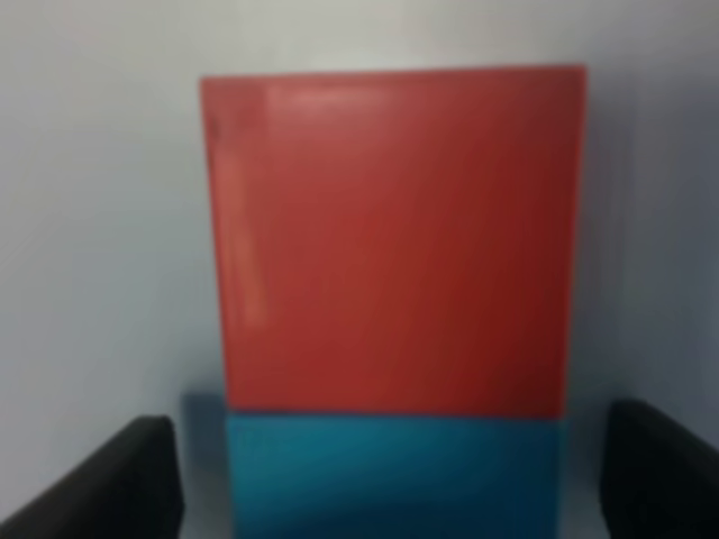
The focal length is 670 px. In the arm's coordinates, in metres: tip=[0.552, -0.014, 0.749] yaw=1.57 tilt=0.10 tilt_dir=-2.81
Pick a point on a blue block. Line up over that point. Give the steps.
Blue block: at (393, 478)
Spot straight below the gripper: (383, 447)
Gap right in the image ≈ 0.001 m
Gap up in the image ≈ 0.009 m (as if seen from straight overhead; perspective puts the point's pixel below the landing spot)
Image right, in the arm's axes = (cos(yaw), sin(yaw)) = (cos(1.57), sin(1.57)) = (0.001, 1.000)
Image up, in the arm's axes = (-sin(yaw), cos(yaw)) = (-1.000, 0.001)
Move = gap right × image right + gap up × image up = 0.001 × (0.001, 1.000) + 0.009 × (-1.000, 0.001) = (-0.009, 0.001) m
Target = tip + move = (0.552, -0.014) + (-0.009, 0.001) = (0.543, -0.013) m
Distance to move = √((-0.009)² + 0.001²) = 0.009 m
Lined up before the move (within 0.02 m)? 0.009 < 0.02, so yes
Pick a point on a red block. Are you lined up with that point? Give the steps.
Red block: at (393, 235)
Spot straight below the gripper: (383, 447)
Gap right in the image ≈ 0.001 m
Gap up in the image ≈ 0.044 m
Image right, in the arm's axes = (cos(yaw), sin(yaw)) = (cos(1.57), sin(1.57)) = (0.001, 1.000)
Image up, in the arm's axes = (-sin(yaw), cos(yaw)) = (-1.000, 0.001)
Move = gap right × image right + gap up × image up = 0.001 × (0.001, 1.000) + 0.044 × (-1.000, 0.001) = (-0.044, 0.001) m
Target = tip + move = (0.552, -0.014) + (-0.044, 0.001) = (0.508, -0.013) m
Distance to move = √((-0.044)² + 0.001²) = 0.044 m
Lined up (within 0.02 m)? 0.044 ≥ 0.02, so no
